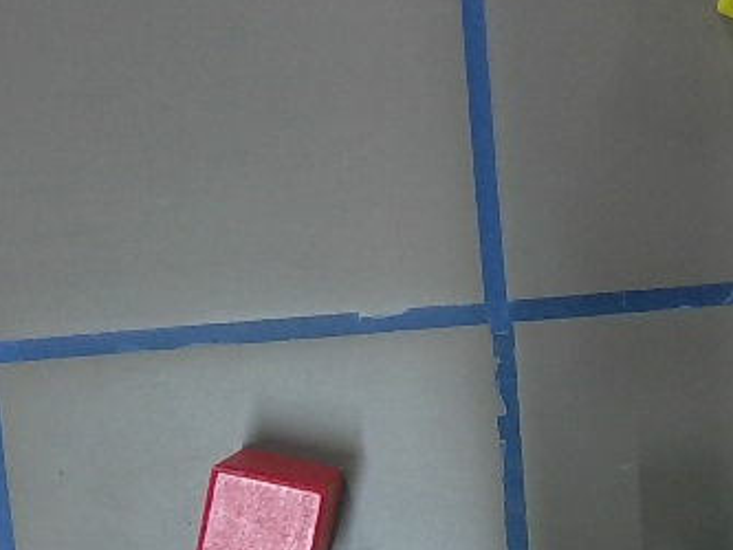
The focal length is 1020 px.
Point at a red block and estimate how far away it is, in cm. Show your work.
Position in the image: (271, 502)
Endpoints: (206, 508), (331, 534)
Apparent size = √((331 − 206)² + (534 − 508)²) = 128 px
Actual size ≈ 5.3 cm
Depth = focal length × actual size ÷ apparent size = 1020 × 5.3 ÷ 128 = 42.2 cm
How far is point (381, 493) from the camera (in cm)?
47.0
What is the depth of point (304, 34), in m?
0.445
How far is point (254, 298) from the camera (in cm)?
46.1
